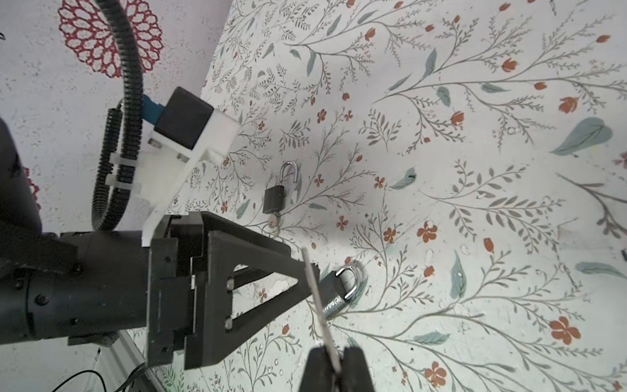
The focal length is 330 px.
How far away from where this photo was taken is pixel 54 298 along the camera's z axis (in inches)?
7.22

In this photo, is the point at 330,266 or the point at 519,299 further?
the point at 330,266

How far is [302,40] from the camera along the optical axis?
473 mm

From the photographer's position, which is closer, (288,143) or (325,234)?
(325,234)

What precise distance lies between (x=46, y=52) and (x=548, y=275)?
30.66 inches

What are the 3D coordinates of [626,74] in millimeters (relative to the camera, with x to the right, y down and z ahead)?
(201, -73, 192)

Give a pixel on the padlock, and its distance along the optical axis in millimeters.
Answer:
(341, 288), 304 millimeters

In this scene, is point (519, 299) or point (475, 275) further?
point (475, 275)

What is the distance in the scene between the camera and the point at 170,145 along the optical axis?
0.208m

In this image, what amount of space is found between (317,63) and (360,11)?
0.266ft

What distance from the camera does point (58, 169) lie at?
0.630 metres

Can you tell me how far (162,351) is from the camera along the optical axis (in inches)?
7.27

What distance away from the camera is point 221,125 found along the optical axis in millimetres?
217

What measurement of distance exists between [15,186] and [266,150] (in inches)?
12.81

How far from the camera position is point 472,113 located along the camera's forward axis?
26.0 centimetres

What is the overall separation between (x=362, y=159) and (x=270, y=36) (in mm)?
327

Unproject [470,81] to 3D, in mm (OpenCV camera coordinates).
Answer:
(135, -93, 269)

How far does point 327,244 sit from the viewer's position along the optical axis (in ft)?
1.113
